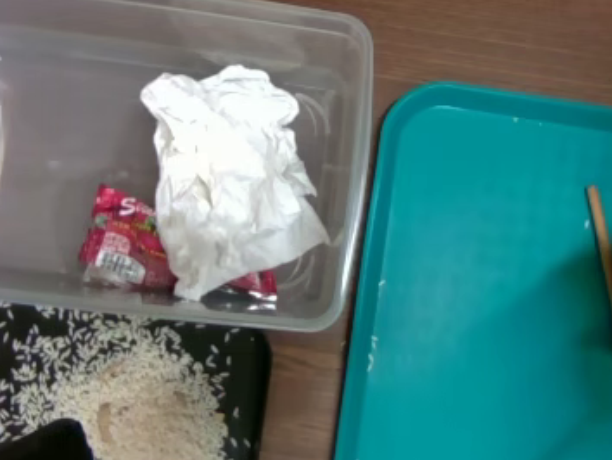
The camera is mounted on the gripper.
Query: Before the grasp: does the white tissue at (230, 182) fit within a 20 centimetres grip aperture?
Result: yep
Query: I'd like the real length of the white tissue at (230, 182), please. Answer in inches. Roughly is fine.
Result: approximately 5 inches
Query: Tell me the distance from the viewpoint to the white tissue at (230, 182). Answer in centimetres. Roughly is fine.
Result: approximately 37 centimetres
